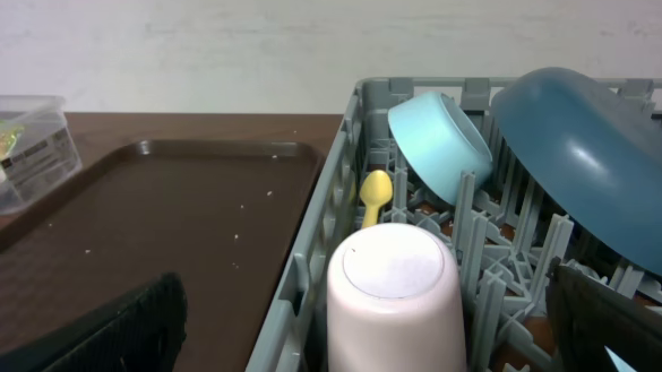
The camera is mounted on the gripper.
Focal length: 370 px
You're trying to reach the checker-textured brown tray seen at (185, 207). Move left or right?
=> Left, judging by the image.
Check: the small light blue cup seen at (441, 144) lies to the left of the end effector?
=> no
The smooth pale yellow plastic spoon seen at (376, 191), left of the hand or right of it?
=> For the smooth pale yellow plastic spoon seen at (376, 191), it's right.
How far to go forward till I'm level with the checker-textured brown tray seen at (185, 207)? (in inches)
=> Approx. 11.0 in.
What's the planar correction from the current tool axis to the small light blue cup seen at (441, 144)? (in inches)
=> The in-plane displacement from the gripper axis to the small light blue cup seen at (441, 144) amounts to 2.7 in to the right and 1.6 in down.
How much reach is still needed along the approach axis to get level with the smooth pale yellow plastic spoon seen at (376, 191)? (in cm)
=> It's 25.6 cm.
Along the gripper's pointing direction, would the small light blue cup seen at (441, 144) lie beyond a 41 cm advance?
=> no
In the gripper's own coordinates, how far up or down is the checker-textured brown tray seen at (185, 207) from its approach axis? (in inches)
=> The up/down offset of the checker-textured brown tray seen at (185, 207) from the tool axis, in gripper coordinates, is 5.5 in down.
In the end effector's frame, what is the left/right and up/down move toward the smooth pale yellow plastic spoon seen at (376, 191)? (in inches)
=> In the tool frame, pointing the fingers straight at the smooth pale yellow plastic spoon seen at (376, 191) calls for a shift of 0.6 in to the right and 4.2 in down.
